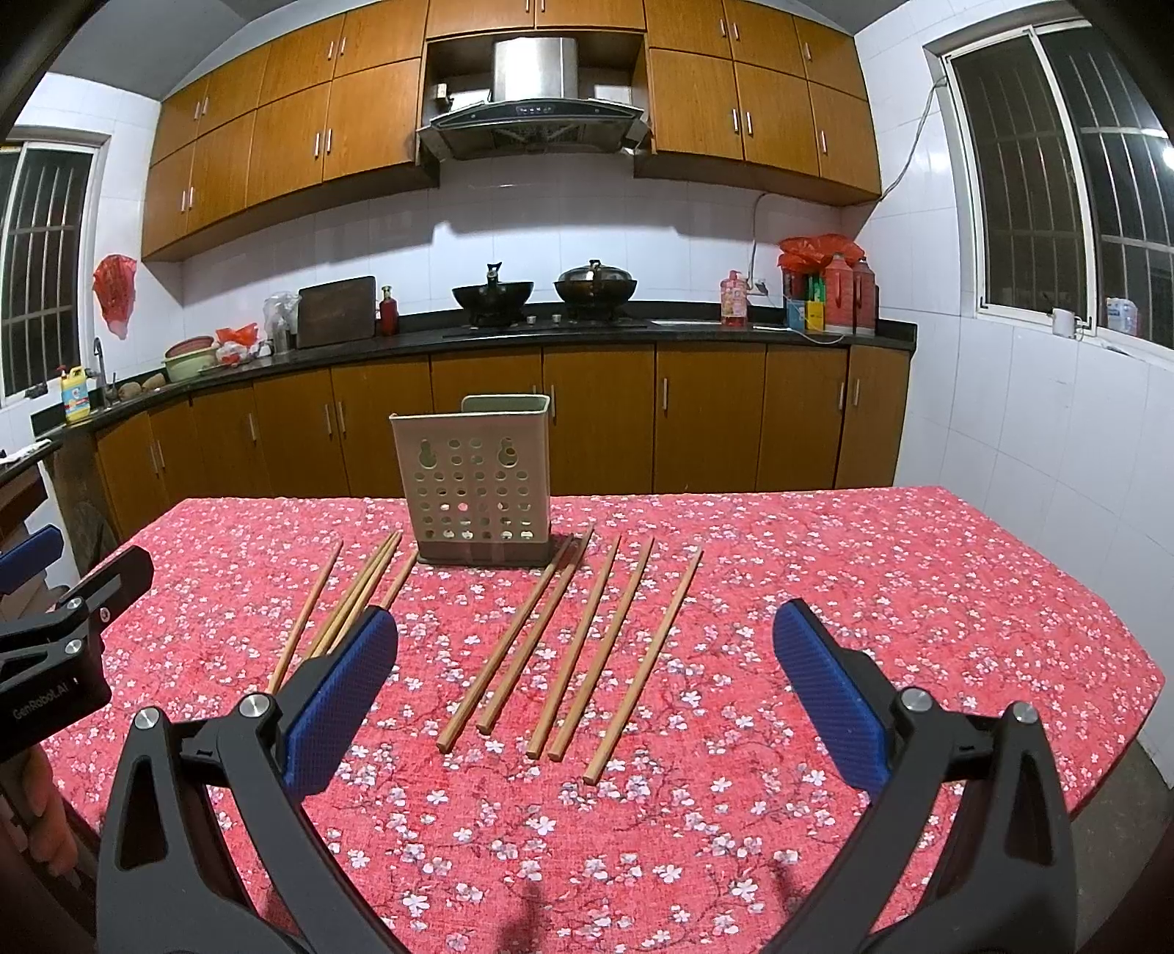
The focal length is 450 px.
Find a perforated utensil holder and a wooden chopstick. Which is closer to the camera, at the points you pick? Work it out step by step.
Perforated utensil holder: pixel (475, 472), depth ≈ 37.2 cm
Wooden chopstick: pixel (625, 710), depth ≈ 24.4 cm
Compare the depths: 24.4 < 37.2
Closer: wooden chopstick
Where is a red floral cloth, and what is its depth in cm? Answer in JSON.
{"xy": [719, 809], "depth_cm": 17.8}
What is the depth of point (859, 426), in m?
1.63
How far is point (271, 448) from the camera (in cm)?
145.9
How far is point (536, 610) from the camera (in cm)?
34.6
